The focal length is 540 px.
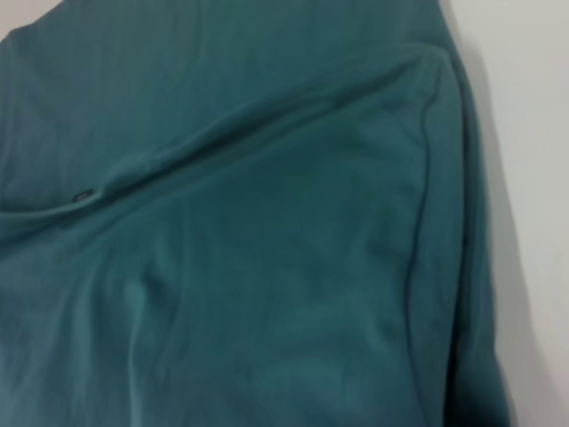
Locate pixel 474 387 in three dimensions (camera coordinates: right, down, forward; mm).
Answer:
(70, 66, 207)

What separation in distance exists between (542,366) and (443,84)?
0.130 metres

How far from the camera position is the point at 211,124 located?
1.063ft

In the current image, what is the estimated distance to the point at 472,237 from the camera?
0.226m

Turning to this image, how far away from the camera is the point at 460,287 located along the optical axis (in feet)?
0.734

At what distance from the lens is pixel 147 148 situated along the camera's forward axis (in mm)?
352

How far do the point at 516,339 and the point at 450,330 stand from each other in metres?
0.025

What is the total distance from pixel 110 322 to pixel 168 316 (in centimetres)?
4.6

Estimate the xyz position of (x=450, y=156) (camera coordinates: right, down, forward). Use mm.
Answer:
(71, -26, 241)

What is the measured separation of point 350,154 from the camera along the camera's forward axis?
0.881ft

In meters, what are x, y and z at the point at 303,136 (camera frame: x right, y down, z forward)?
(0.007, -0.042, 0.286)

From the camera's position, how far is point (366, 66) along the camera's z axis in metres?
0.276

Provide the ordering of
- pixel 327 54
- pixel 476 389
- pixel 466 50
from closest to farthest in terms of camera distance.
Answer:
pixel 476 389 < pixel 466 50 < pixel 327 54

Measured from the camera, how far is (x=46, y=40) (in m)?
0.469

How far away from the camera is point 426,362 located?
0.719 feet

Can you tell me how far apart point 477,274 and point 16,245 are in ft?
1.061

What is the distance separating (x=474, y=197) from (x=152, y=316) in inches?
7.05

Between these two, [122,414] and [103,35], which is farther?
[103,35]

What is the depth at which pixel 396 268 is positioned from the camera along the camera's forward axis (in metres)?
0.236

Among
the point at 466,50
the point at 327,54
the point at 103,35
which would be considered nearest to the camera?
the point at 466,50

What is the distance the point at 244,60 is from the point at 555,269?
21.4 centimetres

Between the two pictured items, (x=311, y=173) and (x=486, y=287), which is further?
(x=311, y=173)

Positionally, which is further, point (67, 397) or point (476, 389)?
point (67, 397)
